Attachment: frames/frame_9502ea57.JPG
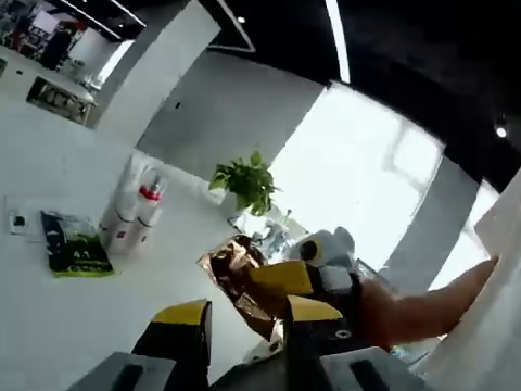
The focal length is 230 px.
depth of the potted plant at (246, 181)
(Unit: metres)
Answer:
1.19
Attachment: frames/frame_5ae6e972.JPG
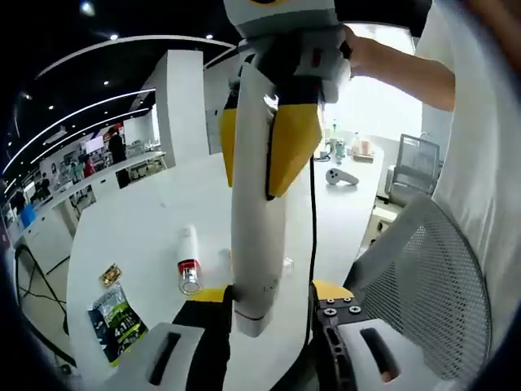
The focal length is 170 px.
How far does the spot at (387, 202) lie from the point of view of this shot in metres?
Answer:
1.79
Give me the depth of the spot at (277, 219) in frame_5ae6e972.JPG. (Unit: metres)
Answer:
0.10
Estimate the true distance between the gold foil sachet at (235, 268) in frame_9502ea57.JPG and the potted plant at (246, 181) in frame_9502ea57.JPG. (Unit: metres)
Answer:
1.05
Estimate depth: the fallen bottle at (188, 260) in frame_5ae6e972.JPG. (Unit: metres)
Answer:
0.27
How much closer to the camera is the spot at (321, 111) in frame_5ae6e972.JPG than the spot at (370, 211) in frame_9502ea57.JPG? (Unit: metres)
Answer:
2.24
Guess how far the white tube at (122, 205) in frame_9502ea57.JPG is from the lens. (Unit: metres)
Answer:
0.33
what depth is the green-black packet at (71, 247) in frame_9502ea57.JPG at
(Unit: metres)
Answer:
0.26
